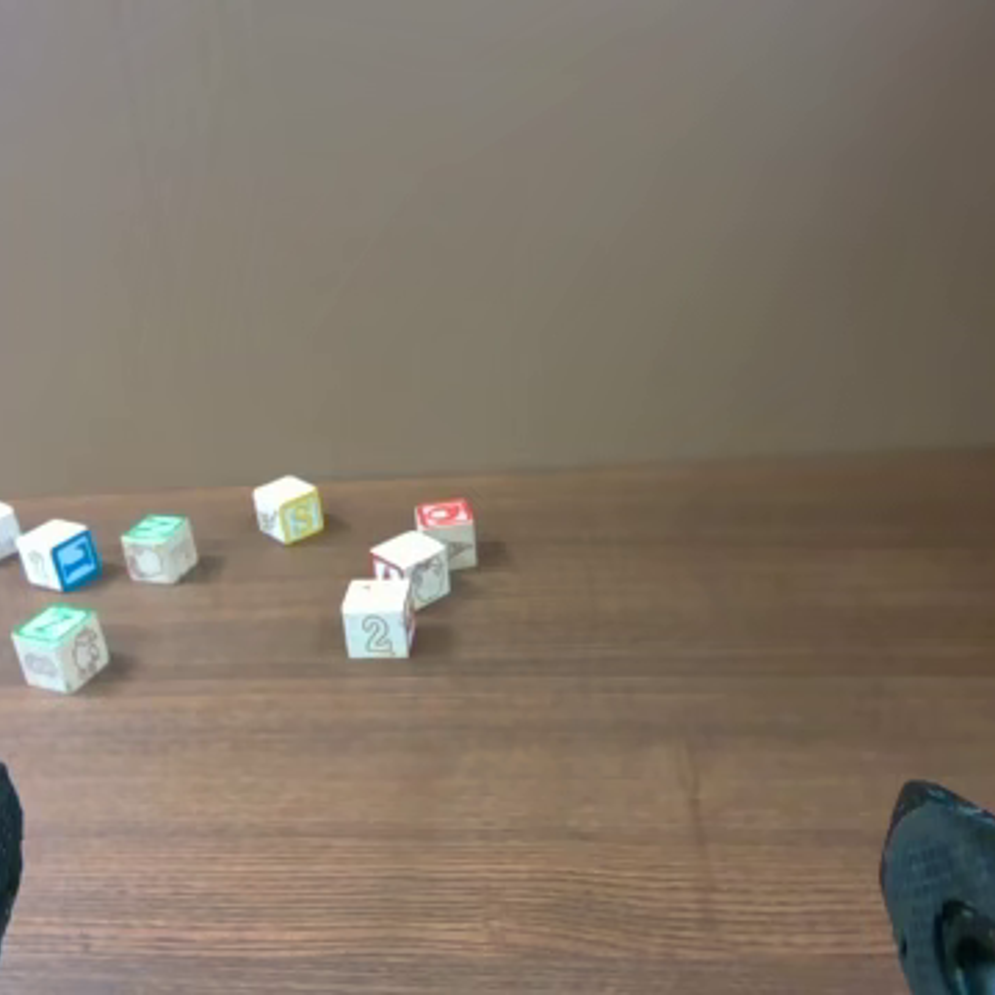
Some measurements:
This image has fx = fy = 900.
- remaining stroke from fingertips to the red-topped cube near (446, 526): 37.4 cm
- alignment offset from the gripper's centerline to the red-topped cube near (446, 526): 0.7 cm left; 15.1 cm down
